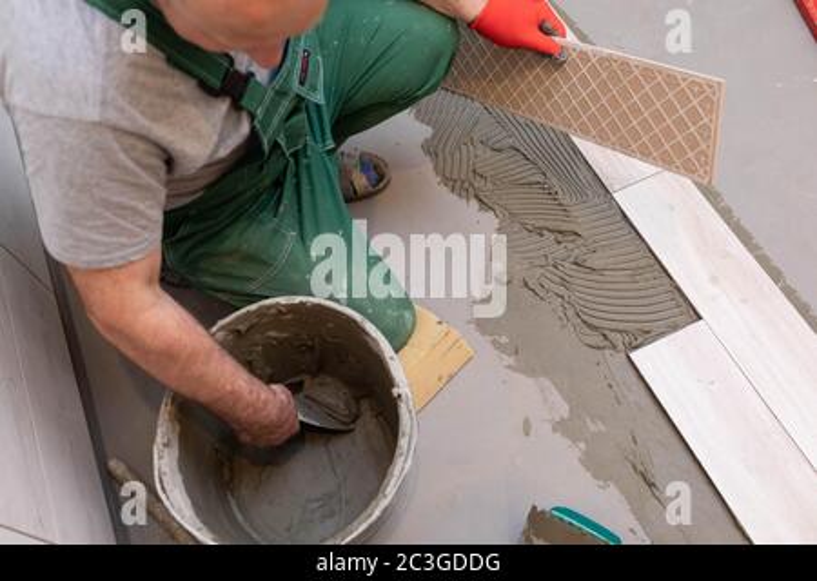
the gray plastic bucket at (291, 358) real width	0.35 meters.
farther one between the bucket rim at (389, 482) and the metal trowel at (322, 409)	The metal trowel.
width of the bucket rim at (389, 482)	0.32 meters.
